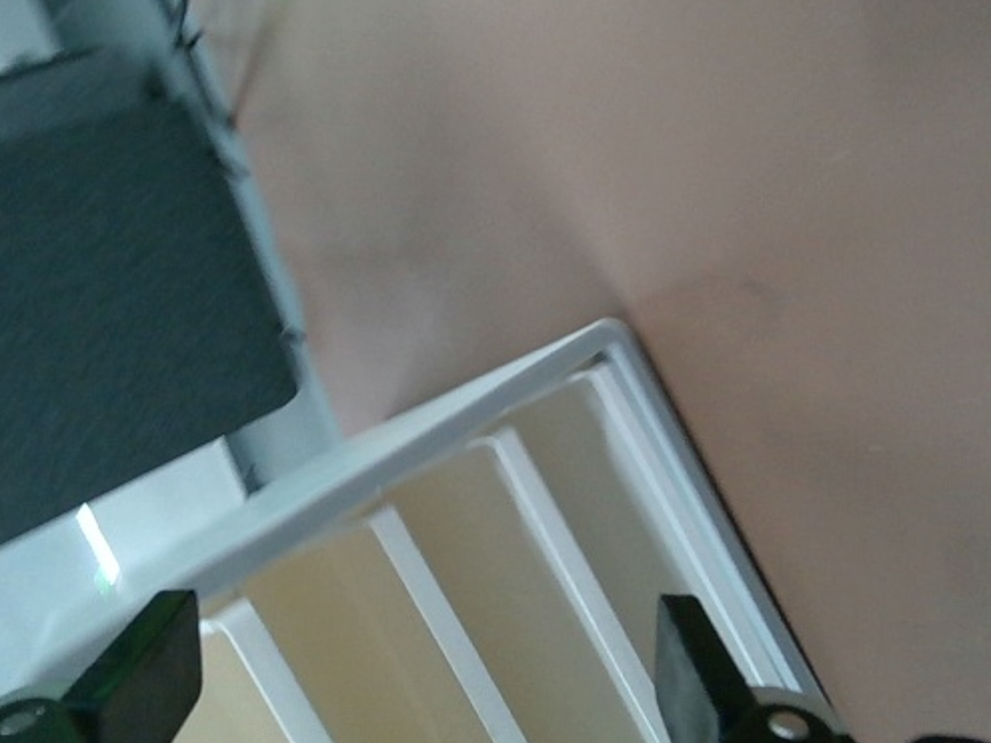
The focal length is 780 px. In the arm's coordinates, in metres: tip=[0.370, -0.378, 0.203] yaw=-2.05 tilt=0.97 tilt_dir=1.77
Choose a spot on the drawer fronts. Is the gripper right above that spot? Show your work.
Drawer fronts: at (451, 585)
Where the gripper would land: (882, 280)
Offset right in the image ≈ -0.081 m
Offset up in the image ≈ -0.126 m
Image right, in the arm's axes = (cos(yaw), sin(yaw)) = (cos(-2.05), sin(-2.05)) = (-0.461, -0.887)
Image up, in the arm's axes = (-sin(yaw), cos(yaw)) = (0.887, -0.461)
Move = offset right · image right + offset up · image up = -0.081 · (-0.461, -0.887) + (-0.126) · (0.887, -0.461) = (-0.074, 0.130) m
New position = tip + move = (0.370, -0.378) + (-0.074, 0.130) = (0.296, -0.248) m
Length of the move = √((-0.074)² + 0.130²) = 0.150 m
Lined up (within 0.02 m)? 0.150 ≥ 0.02, so no
